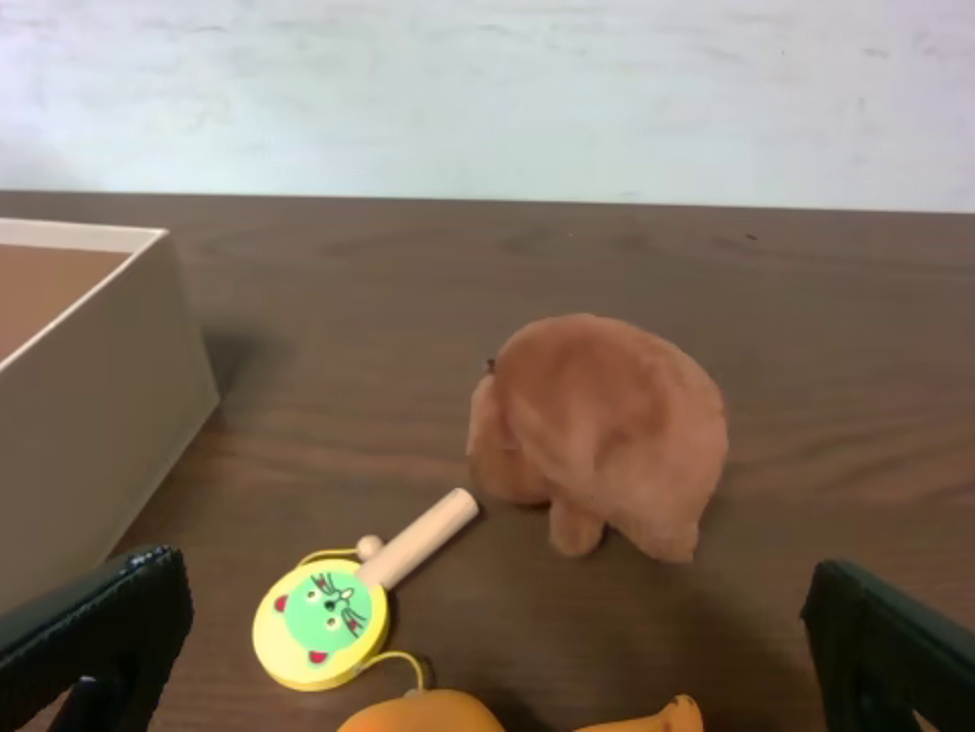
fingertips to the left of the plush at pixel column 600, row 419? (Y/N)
Y.
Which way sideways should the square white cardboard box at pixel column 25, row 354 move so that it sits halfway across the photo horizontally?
right
